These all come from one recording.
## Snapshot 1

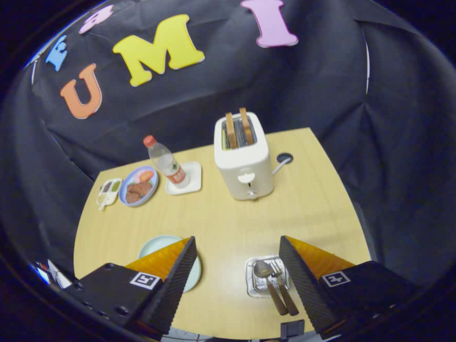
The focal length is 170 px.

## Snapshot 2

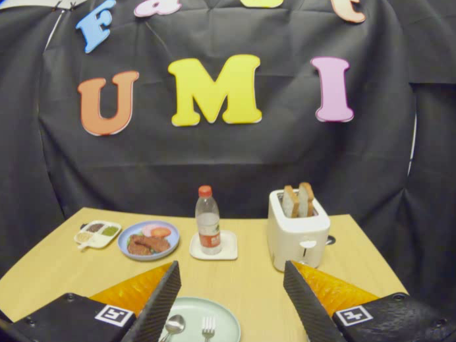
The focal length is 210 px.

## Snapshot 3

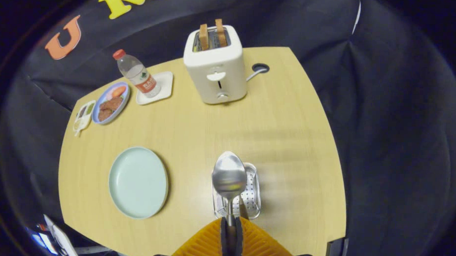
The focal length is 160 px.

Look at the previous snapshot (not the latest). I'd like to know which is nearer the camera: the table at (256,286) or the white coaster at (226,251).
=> The table, by the look of it.
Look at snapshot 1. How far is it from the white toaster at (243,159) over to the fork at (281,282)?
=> Somewhere around 323 mm.
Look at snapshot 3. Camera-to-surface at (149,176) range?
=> Depth: 348 mm.
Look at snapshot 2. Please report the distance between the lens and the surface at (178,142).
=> Depth: 804 mm.
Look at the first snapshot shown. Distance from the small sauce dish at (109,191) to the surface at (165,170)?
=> Around 413 mm, point to point.
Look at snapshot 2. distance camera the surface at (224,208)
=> About 861 mm.
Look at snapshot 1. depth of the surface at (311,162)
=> 490 mm from the camera.
